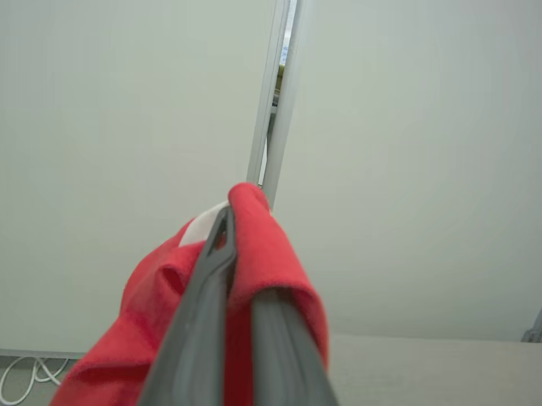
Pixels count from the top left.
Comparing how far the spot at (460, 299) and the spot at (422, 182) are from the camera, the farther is the spot at (460, 299).
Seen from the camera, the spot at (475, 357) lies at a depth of 512 mm.
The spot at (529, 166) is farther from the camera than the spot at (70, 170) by 316 mm.
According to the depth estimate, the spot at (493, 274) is 951 mm from the camera.
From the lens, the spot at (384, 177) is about 755 mm away.
